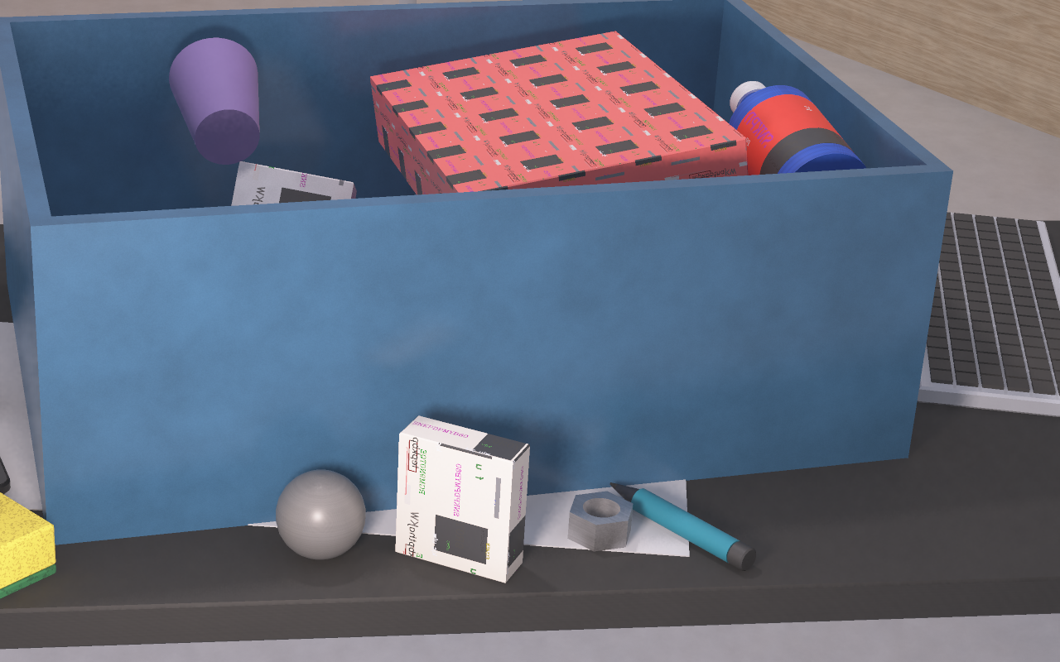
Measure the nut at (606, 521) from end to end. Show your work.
Real size ≈ 4.0 cm
Edges: (569, 518), (630, 524)
Size in the image = √((630 - 569)² + (524 - 518)²) = 61 px
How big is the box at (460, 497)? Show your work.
Real size ≈ 9.2 cm
Edges: (456, 569), (465, 427)
Size in the image = √((465 - 456)² + (569 - 427)²) = 142 px
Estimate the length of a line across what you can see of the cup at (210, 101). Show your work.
Real size ≈ 6.0 cm
Edges: (177, 102), (257, 100)
Size in the image = √((257 - 177)² + (102 - 100)²) = 80 px
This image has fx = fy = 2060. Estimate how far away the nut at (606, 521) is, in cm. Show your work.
Distance = focal length × real size / size in the image = 2060 × 4.0 / 61 = 135.1 cm
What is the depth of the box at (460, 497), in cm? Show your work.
Distance = focal length × real size / size in the image = 2060 × 9.2 / 142 = 133.5 cm
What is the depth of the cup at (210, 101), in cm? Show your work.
Distance = focal length × real size / size in the image = 2060 × 6.0 / 80 = 154.5 cm
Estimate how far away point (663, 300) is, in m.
1.35
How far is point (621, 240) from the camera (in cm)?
132.3
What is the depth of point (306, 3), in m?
4.86
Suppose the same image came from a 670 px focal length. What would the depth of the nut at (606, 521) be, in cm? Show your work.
Distance = focal length × real size / size in the image = 670 × 4.0 / 61 = 43.9 cm
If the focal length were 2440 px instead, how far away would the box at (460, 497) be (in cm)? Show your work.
Distance = focal length × real size / size in the image = 2440 × 9.2 / 142 = 158.1 cm
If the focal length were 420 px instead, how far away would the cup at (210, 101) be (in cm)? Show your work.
Distance = focal length × real size / size in the image = 420 × 6.0 / 80 = 31.5 cm
